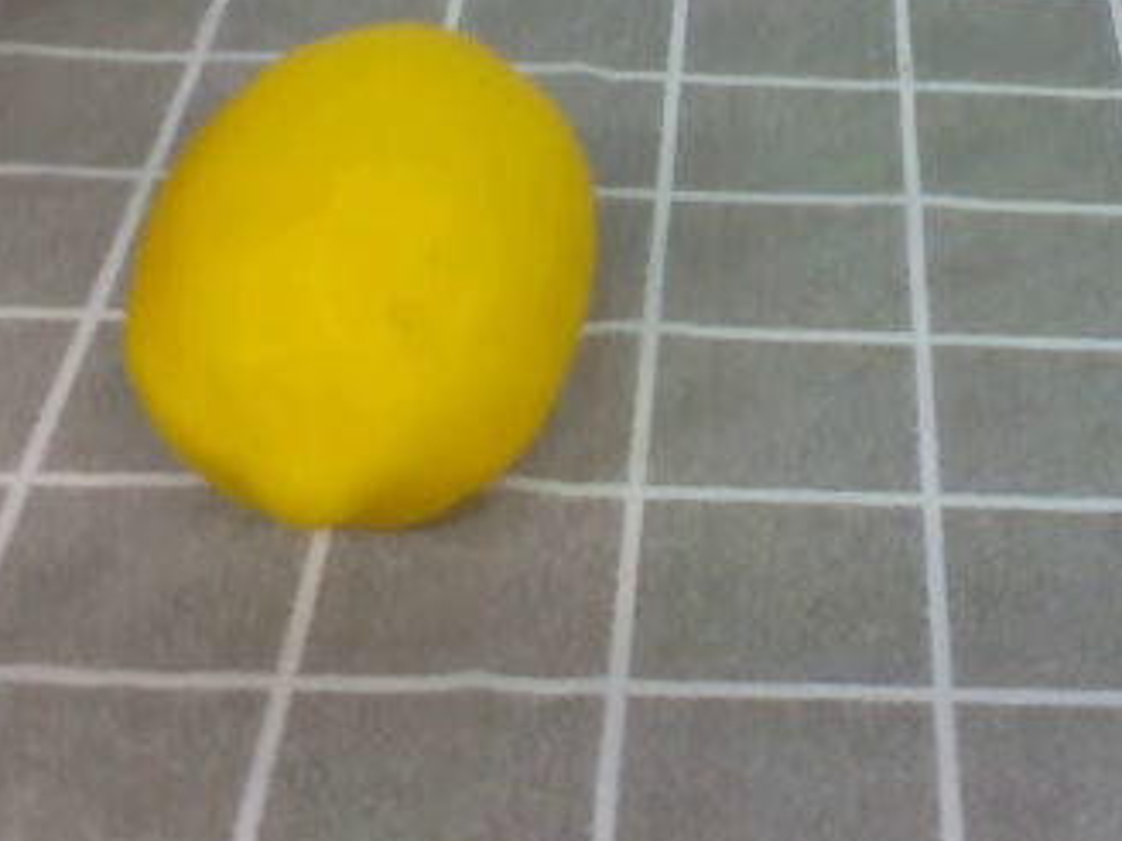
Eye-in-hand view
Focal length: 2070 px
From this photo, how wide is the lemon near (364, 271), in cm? 5.8 centimeters
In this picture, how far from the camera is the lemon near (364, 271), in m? 0.255 meters
